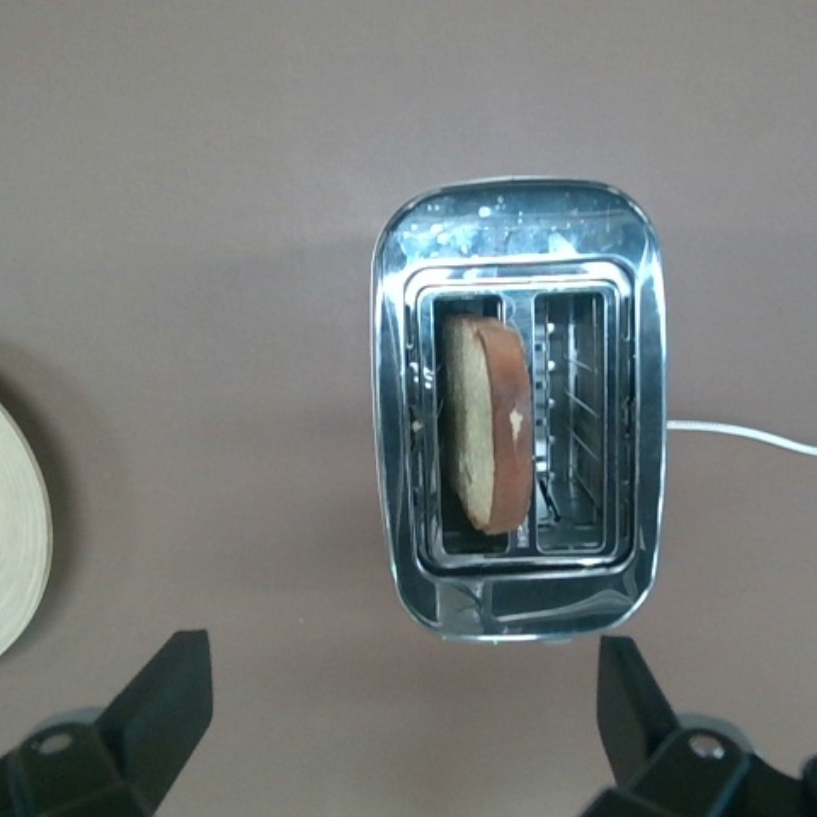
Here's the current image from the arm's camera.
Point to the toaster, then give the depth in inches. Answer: (516, 599), 14.2 inches
